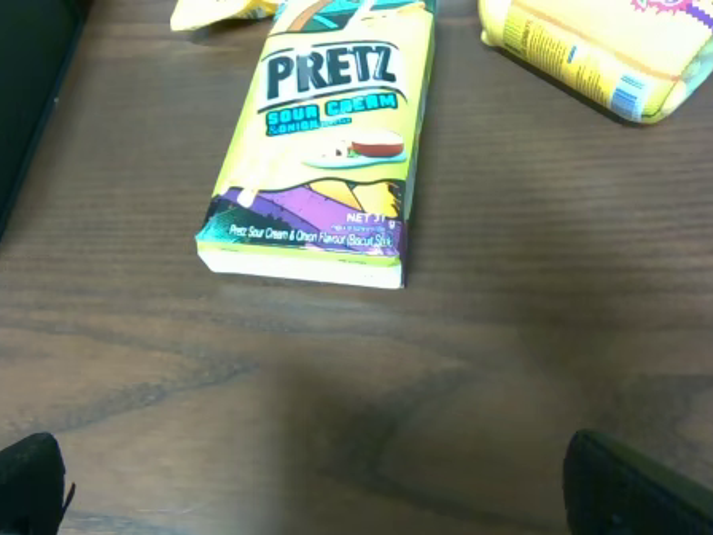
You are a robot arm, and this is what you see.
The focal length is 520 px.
To find the yellow packet located at (634,50) in the image after spotting the yellow pack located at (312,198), should I look right or left?
Right.

If the yellow packet located at (634,50) rolls and bumps the yellow pack, does the yellow pack get pushed right or left as the camera sees it?
Left.

